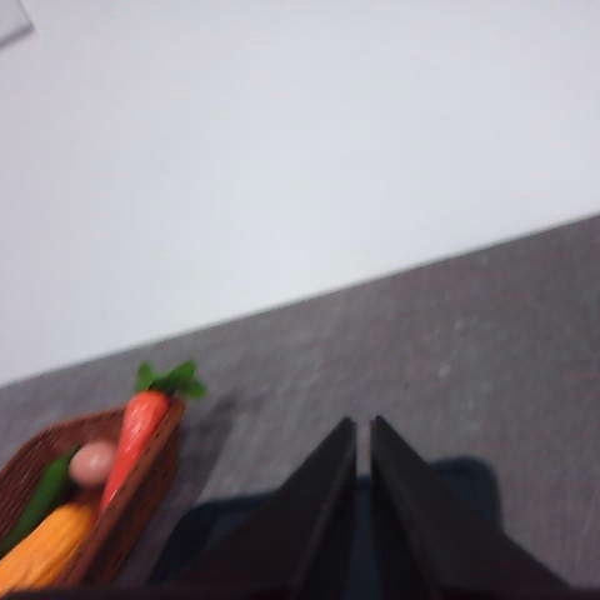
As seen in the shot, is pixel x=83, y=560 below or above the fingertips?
below

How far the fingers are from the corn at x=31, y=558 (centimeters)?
42.9 cm

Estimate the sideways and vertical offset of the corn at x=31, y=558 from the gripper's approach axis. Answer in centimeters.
left 24.9 cm, down 26.7 cm

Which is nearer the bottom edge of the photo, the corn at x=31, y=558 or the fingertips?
the corn at x=31, y=558

